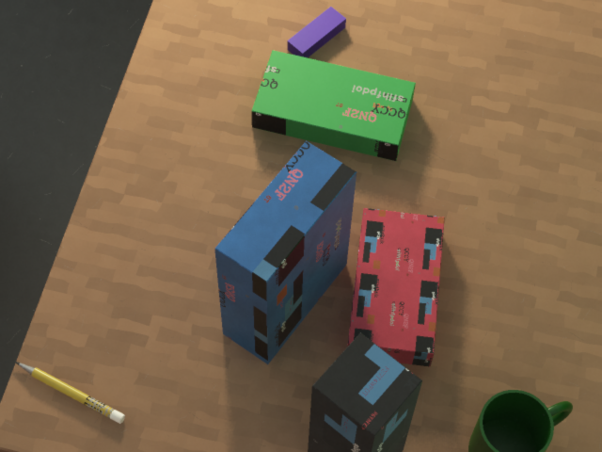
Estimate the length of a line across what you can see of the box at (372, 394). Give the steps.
Physical size ≈ 10.1 cm
Edges: (311, 390), (416, 397)
Size in pixels = √((416 − 311)² + (397 − 390)²) = 105 px
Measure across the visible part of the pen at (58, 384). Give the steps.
Physical size ≈ 14.0 cm
Edges: (14, 361), (123, 419)
Size in pixels = √((123 − 14)² + (419 − 361)²) = 123 px
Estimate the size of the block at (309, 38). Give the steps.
Physical size ≈ 8.2 cm
Edges: (292, 53), (341, 14)
Size in pixels = √((341 − 292)² + (53 − 14)²) = 63 px
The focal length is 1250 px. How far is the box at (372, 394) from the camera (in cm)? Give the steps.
Distance from the camera = focal length × physical size / size in pixels = 1250 × 10.1 / 105 = 120.2 cm
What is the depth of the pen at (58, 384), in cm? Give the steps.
Distance from the camera = focal length × physical size / size in pixels = 1250 × 14.0 / 123 = 142.3 cm
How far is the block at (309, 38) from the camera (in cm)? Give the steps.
Distance from the camera = focal length × physical size / size in pixels = 1250 × 8.2 / 63 = 162.7 cm
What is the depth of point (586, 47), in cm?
159.2
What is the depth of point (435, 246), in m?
1.411
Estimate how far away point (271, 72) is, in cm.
152.0
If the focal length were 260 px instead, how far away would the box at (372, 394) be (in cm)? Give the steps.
Distance from the camera = focal length × physical size / size in pixels = 260 × 10.1 / 105 = 25.0 cm
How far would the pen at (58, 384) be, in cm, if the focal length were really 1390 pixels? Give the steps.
Distance from the camera = focal length × physical size / size in pixels = 1390 × 14.0 / 123 = 158.2 cm
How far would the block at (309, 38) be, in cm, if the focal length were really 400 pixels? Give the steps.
Distance from the camera = focal length × physical size / size in pixels = 400 × 8.2 / 63 = 52.1 cm
